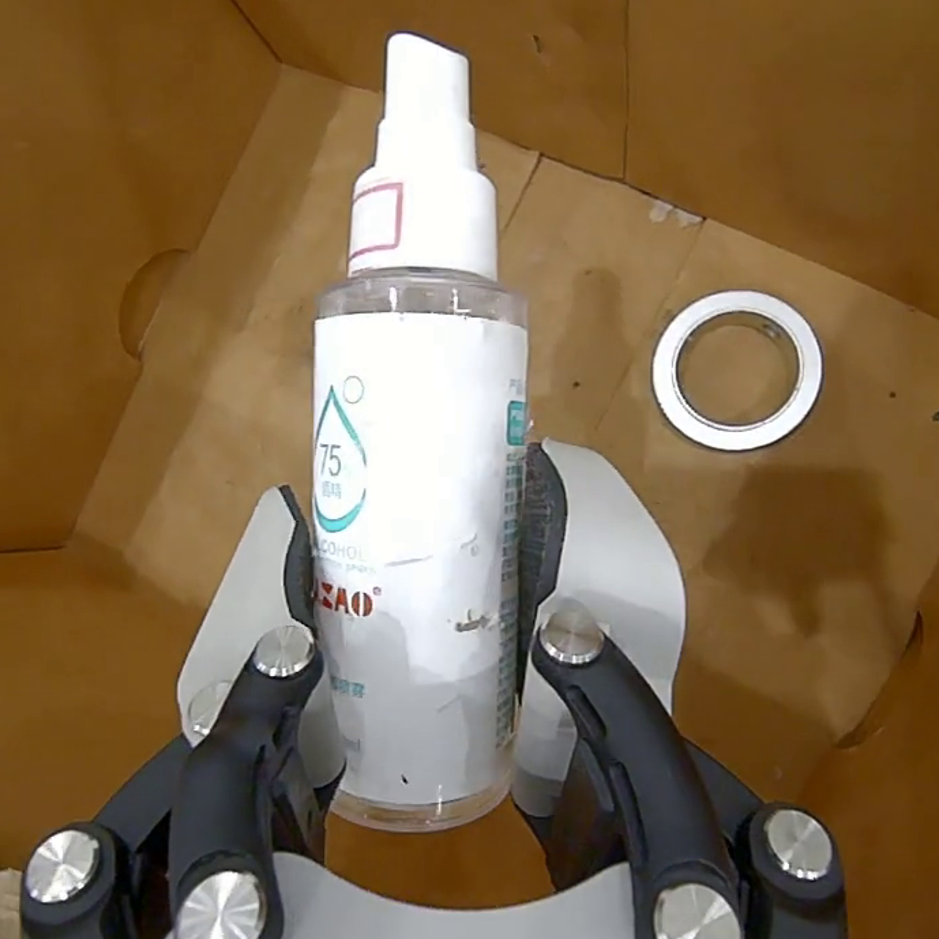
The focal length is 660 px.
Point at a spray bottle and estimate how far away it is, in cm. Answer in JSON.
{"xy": [420, 341], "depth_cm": 8.7}
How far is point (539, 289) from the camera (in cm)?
23.1
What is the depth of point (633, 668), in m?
0.077
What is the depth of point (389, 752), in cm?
9.5
